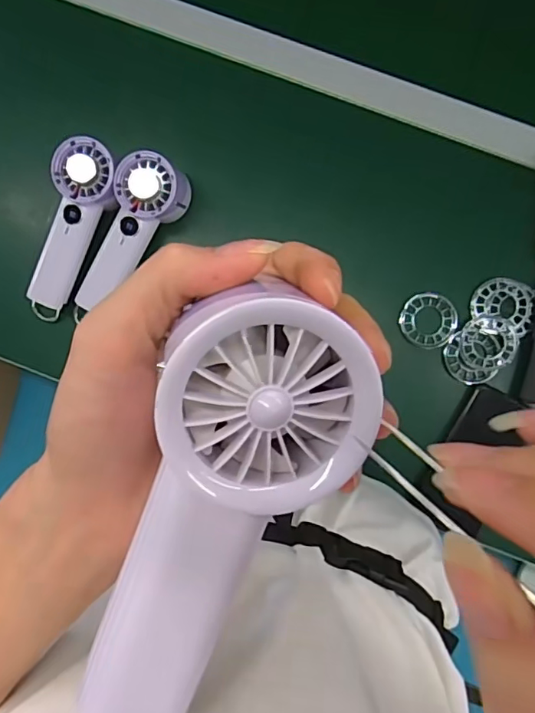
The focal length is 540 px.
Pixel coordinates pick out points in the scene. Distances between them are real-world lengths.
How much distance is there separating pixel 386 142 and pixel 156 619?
0.545 metres

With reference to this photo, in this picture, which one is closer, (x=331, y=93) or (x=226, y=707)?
(x=226, y=707)

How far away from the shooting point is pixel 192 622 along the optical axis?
0.179 meters

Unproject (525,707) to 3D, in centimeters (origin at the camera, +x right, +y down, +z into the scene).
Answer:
(5.0, 6.8, 10.4)

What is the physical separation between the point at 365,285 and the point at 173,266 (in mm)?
468

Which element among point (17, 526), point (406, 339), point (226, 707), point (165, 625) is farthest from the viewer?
point (406, 339)

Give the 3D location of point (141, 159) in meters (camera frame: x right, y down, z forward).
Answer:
(-0.124, -0.193, 0.526)

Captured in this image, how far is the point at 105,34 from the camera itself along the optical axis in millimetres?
612

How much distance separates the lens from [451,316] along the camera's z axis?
0.575 m

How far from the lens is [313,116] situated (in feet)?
1.944

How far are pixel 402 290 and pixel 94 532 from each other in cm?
47.2

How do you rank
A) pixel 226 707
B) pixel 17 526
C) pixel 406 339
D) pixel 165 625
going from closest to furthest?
pixel 165 625, pixel 17 526, pixel 226 707, pixel 406 339

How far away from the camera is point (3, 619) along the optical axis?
207 mm

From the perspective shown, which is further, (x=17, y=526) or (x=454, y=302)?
(x=454, y=302)

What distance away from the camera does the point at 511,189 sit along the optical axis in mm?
567

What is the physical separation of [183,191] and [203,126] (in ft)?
0.324

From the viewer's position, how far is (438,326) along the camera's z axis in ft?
1.887

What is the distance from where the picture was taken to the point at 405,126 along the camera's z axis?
1.907 feet

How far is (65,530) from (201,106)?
0.528 m

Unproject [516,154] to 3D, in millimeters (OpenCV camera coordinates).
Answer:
(261, -212, 565)

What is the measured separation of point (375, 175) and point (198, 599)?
0.521 meters

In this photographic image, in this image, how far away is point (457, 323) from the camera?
575 millimetres

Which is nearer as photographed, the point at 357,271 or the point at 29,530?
the point at 29,530
